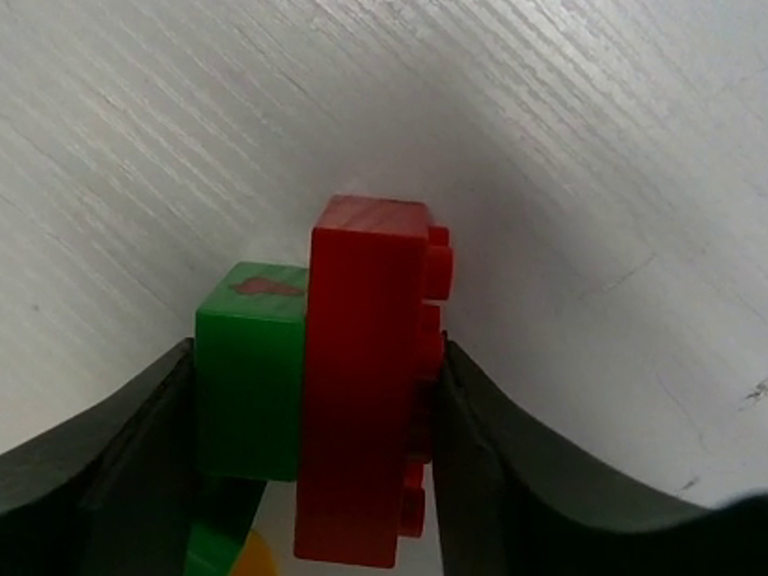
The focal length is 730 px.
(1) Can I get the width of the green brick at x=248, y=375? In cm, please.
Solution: 1.9 cm
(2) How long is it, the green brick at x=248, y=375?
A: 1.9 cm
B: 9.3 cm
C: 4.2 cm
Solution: C: 4.2 cm
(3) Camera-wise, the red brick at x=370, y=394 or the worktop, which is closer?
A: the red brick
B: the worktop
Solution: A: the red brick
